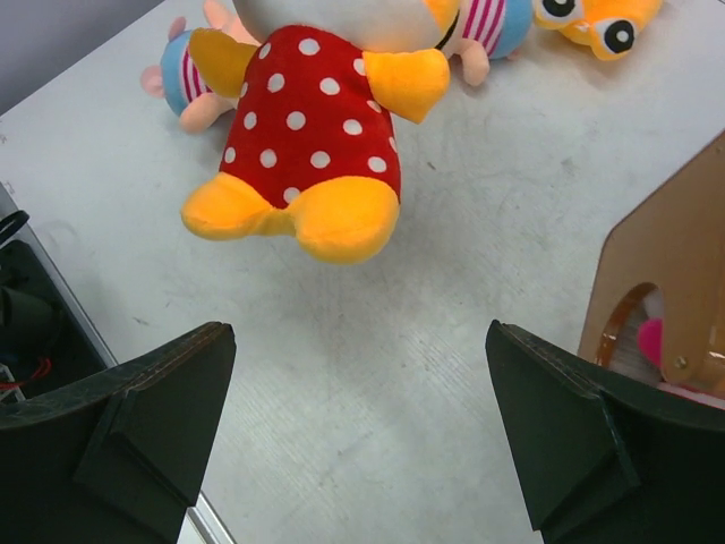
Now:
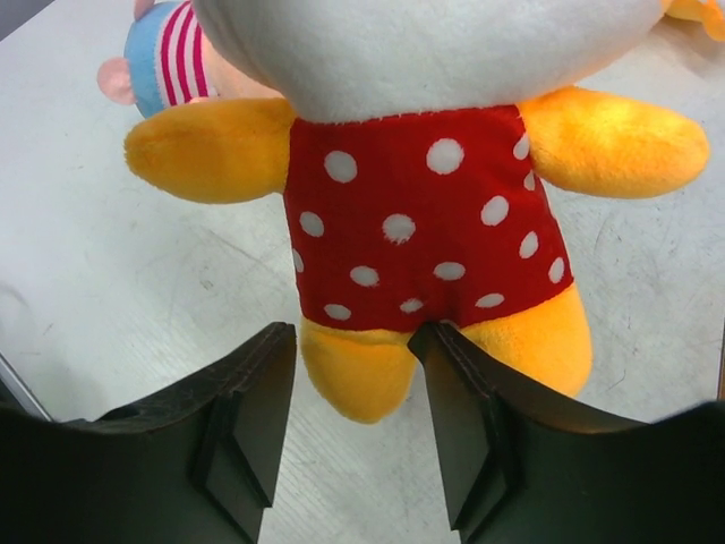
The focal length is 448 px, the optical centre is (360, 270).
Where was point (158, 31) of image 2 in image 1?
[182, 48]
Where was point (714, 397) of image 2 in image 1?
[580, 329]
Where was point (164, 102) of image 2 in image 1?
[184, 96]
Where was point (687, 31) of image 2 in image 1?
[588, 53]
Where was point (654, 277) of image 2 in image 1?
[542, 236]
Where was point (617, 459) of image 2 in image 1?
on the gripper
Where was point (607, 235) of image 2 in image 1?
[508, 204]
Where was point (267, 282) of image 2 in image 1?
hidden
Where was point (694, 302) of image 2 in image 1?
[573, 257]
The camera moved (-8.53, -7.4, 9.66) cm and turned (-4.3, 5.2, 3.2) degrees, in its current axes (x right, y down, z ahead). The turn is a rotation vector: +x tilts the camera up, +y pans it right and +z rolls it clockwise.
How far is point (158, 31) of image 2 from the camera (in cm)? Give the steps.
Same point in image 1: (182, 48)
Lens distortion: small
Corrected for the turn = (182, 48) rotated by (4.3, -5.2, -3.2) degrees = (110, 6)
Parallax in x = 110 - 158 = -48 px
Pixels from centre = 110 - 360 = -250 px
Depth = (focal length * move right - pixels from centre * move ahead) / parallax = (448 * (-8.53) - (-250) * 9.66) / (-48) = (-3821.44 - (-2415)) / (-48) = -1406.44 / (-48) = 29.3 cm
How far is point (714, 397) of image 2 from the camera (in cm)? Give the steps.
Same point in image 1: (580, 329)
Lens distortion: small
Corrected for the turn = (580, 329) rotated by (4.3, -5.2, -3.2) degrees = (532, 283)
Parallax in x = 532 - 714 = -182 px
Pixels from centre = 532 - 360 = 172 px
Depth = (focal length * move right - pixels from centre * move ahead) / parallax = (448 * (-8.53) - 172 * 9.66) / (-182) = (-3821.44 - 1661.52) / (-182) = -5482.96 / (-182) = 30.1 cm
